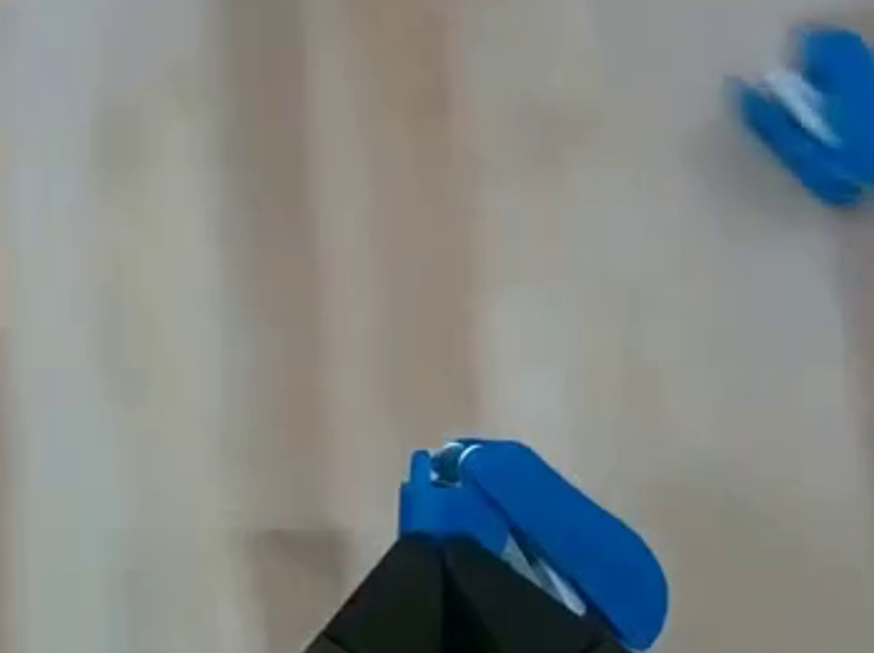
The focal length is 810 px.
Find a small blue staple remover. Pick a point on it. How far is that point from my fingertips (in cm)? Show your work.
Where the fingertips would meet: at (441, 567), depth ≈ 11.0 cm
Small blue staple remover: at (487, 494), depth ≈ 11.8 cm
Forward = object depth − fingertip depth = 11.8 − 11.0 = 0.8 cm
Right of the fingertips ≈ 0.7 cm
Down from the fingertips ≈ -0.9 cm
Distance = √(forward² + right² + down²) = √(0.8² + 0.7² + (-0.9)²) = 1.4 cm
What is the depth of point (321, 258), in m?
0.25
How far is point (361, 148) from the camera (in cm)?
24.7
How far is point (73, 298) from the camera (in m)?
0.28
